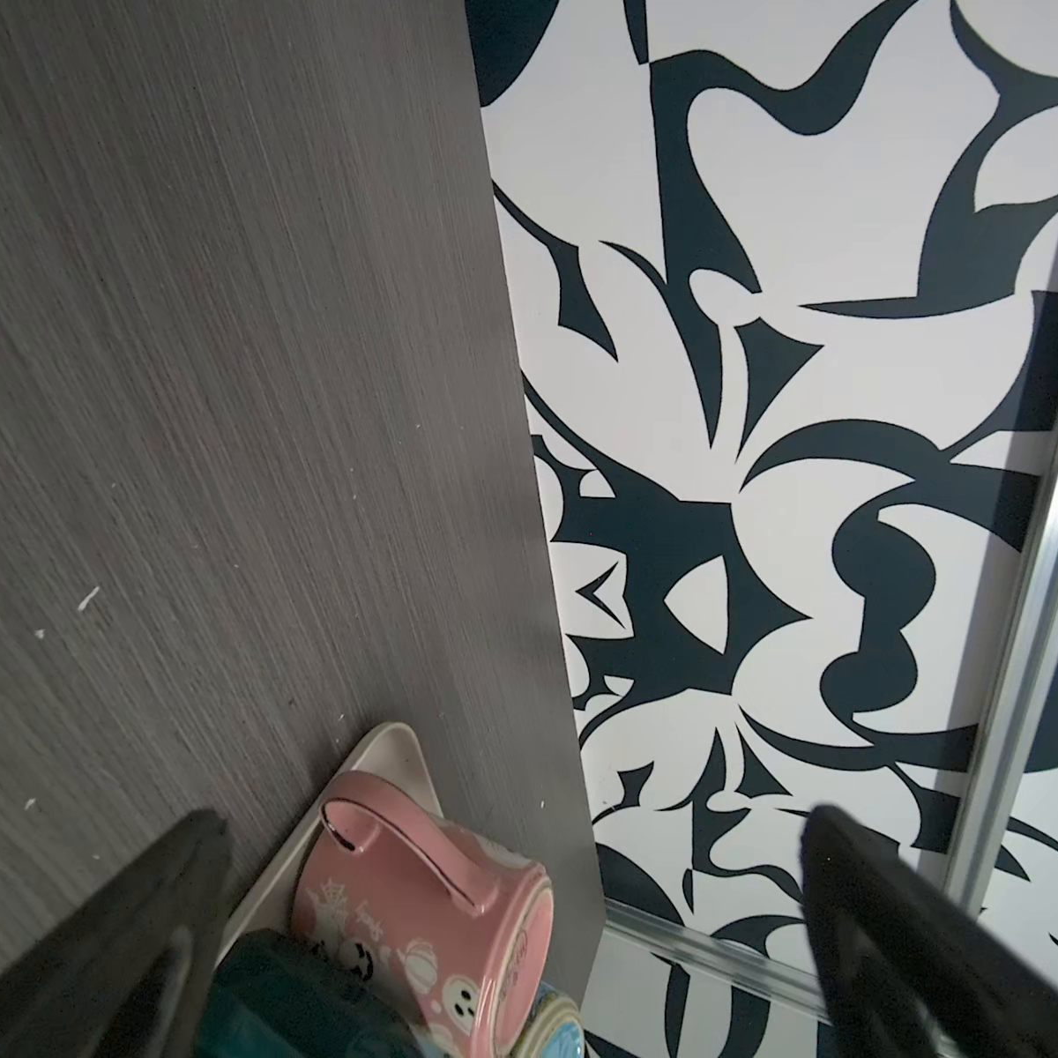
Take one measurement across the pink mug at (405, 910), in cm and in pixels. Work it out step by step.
Physical span ≈ 14.0 cm
Opposite edges: (308, 858), (538, 983)
Apparent span = √((538 − 308)² + (983 − 858)²) = 262 px
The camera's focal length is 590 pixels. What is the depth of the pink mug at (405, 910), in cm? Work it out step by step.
Distance = focal length × physical span ÷ apparent span = 590 × 14.0 ÷ 262 = 31.5 cm
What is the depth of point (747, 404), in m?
0.499
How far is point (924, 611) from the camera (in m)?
0.521
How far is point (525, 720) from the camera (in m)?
0.584
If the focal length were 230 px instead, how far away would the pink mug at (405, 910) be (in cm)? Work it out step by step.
Distance = focal length × physical span ÷ apparent span = 230 × 14.0 ÷ 262 = 12.3 cm
